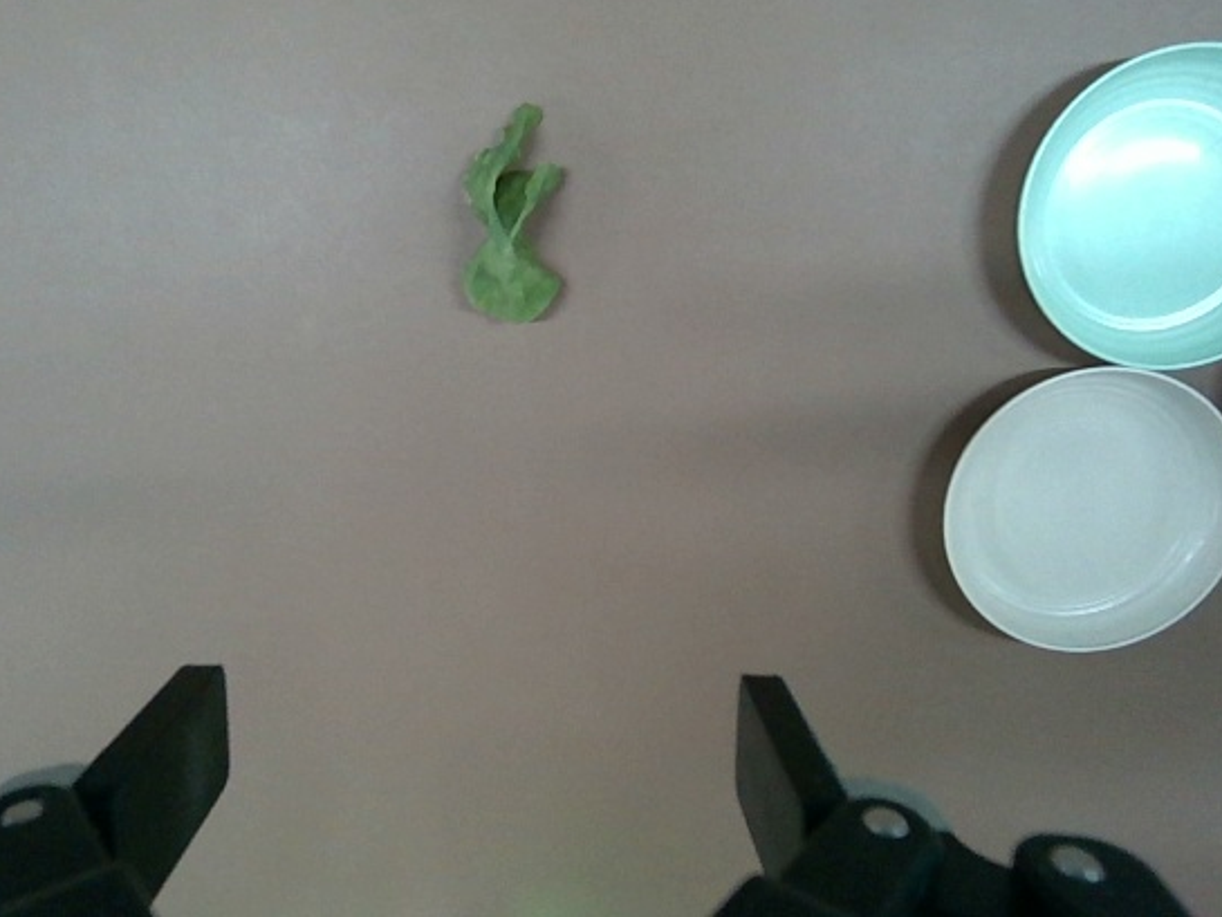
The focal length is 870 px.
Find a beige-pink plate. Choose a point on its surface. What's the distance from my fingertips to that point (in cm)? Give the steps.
Where the fingertips would meet: at (483, 717), depth ≈ 16.4 cm
Beige-pink plate: at (1093, 512), depth ≈ 58.5 cm
Ahead = object depth - fingertip depth = 58.5 - 16.4 = 42.1 cm
Right of the fingertips ≈ 38.7 cm
Down from the fingertips ≈ 2.2 cm
Distance = √(ahead² + right² + down²) = √(42.1² + 38.7² + 2.2²) = 57.2 cm
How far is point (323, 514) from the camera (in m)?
0.606
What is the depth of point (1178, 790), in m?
0.630
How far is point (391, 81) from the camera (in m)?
0.551
